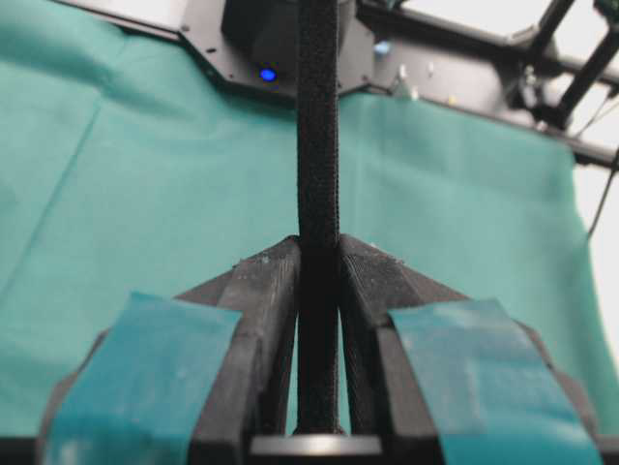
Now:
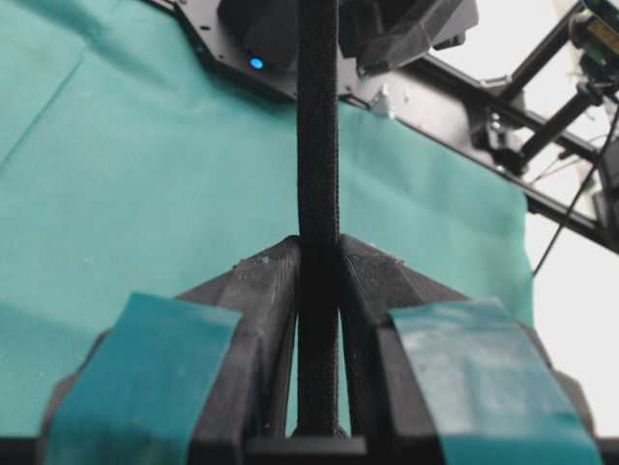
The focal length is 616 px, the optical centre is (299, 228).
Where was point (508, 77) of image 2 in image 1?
[535, 26]
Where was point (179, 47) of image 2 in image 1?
[190, 75]
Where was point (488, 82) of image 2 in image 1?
[516, 36]
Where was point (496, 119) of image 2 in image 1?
[531, 72]
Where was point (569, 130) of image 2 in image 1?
[613, 68]
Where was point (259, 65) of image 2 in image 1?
[271, 76]
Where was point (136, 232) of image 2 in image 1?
[172, 269]
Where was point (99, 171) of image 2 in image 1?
[128, 217]
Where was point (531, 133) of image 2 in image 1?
[569, 80]
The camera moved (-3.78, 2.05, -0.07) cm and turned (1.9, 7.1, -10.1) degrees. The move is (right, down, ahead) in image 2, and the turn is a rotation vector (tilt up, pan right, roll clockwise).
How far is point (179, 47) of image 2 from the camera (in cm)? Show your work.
Same point in image 1: (190, 75)
Lens distortion: small
Without the rotation = (190, 75) rotated by (-1.9, -7.1, 10.1) degrees = (138, 69)
Disparity in x = 138 - 179 = -41 px
Pixels from centre = 138 - 299 = -161 px
Depth = (focal length × move right - pixels from centre × move ahead) / disparity = (616 × (-3.78) - (-161) × (-0.07)) / (-41) = (-2328.48 - 11.27) / (-41) = -2339.75 / (-41) = 57.1 cm
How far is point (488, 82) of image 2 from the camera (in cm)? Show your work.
Same point in image 1: (516, 36)
Lens distortion: small
Without the rotation = (516, 36) rotated by (-1.9, -7.1, 10.1) degrees = (459, 97)
Disparity in x = 459 - 488 = -29 px
Pixels from centre = 459 - 299 = 160 px
Depth = (focal length × move right - pixels from centre × move ahead) / disparity = (616 × (-3.78) - 160 × (-0.07)) / (-29) = (-2328.48 - (-11.2)) / (-29) = -2317.28 / (-29) = 79.9 cm
